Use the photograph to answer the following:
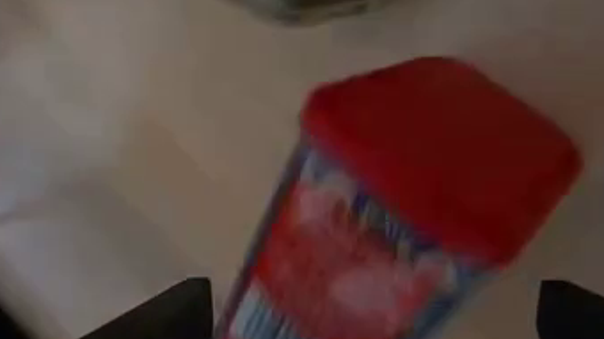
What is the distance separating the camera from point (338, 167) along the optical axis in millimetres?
94

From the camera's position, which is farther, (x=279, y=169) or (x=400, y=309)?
(x=279, y=169)

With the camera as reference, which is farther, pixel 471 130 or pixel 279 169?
pixel 279 169

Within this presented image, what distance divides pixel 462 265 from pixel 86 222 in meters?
0.236

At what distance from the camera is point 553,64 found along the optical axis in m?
0.134

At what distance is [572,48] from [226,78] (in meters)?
0.112

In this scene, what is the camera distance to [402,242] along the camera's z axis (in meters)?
0.092

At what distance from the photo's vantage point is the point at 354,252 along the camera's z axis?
0.098 metres

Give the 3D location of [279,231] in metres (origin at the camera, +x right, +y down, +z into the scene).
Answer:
(-0.004, 0.012, 0.107)

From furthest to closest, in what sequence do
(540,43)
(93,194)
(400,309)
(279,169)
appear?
1. (93,194)
2. (279,169)
3. (540,43)
4. (400,309)

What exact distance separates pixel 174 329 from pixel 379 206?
0.121 ft

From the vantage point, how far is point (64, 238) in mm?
303

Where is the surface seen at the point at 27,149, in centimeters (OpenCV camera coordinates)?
(-13.8, -0.9, 29.7)

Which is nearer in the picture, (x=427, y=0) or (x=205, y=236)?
(x=427, y=0)

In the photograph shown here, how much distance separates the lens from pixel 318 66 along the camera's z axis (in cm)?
17.5

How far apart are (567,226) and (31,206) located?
27.2 centimetres

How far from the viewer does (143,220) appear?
25.5cm

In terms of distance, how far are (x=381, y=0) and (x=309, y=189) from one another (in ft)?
0.256

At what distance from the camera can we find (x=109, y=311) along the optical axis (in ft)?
0.976

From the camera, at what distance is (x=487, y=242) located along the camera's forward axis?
86mm

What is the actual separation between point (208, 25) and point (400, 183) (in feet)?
0.419

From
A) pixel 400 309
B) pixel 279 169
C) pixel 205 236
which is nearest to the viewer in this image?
pixel 400 309

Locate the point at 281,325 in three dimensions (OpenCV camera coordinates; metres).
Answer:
(-0.004, 0.032, 0.115)
